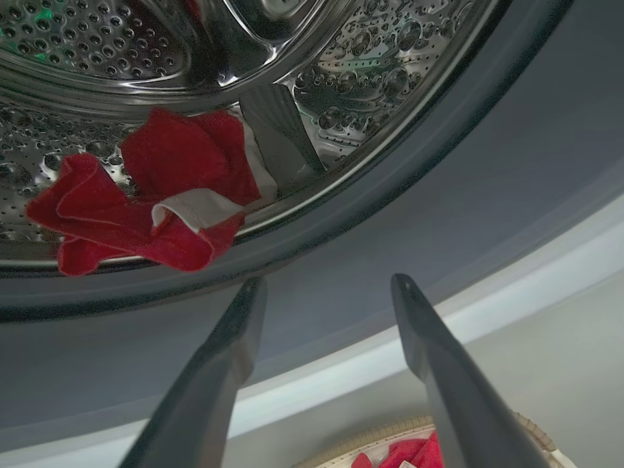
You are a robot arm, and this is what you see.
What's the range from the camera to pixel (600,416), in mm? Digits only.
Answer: 348
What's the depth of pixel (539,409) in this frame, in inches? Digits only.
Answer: 14.2
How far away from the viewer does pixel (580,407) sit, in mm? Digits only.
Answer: 355
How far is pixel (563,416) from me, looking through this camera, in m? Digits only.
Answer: 0.353
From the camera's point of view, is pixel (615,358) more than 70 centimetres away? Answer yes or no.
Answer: No.
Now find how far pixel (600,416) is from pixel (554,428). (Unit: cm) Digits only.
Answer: 5.9
